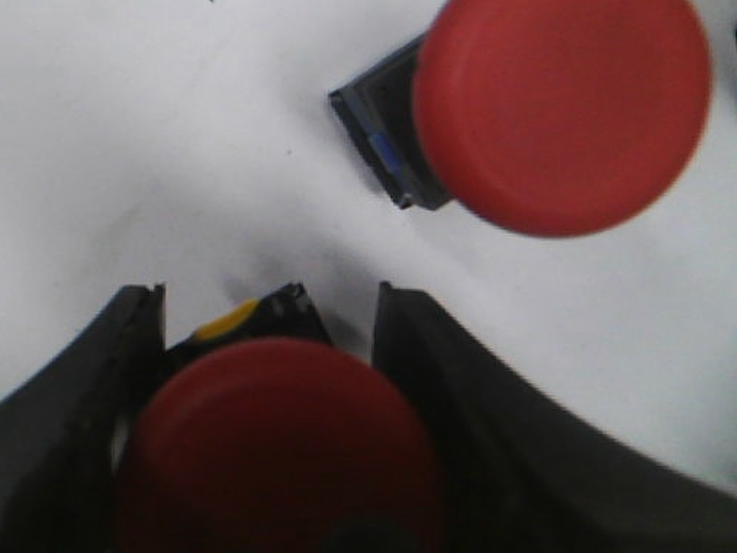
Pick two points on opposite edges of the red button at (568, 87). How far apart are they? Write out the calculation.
Physical size ≈ 3.8 cm
Edge pixels: (414, 87), (708, 87)
Size in the image = 708 - 414 = 294 px
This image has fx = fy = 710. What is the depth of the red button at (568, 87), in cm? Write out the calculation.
Distance = focal length · physical size / size in the image = 710 · 3.8 / 294 = 9.2 cm
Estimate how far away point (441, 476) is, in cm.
9.2
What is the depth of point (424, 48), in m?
0.093
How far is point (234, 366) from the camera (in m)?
0.092
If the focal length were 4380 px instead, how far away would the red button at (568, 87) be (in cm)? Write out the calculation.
Distance = focal length · physical size / size in the image = 4380 · 3.8 / 294 = 56.6 cm
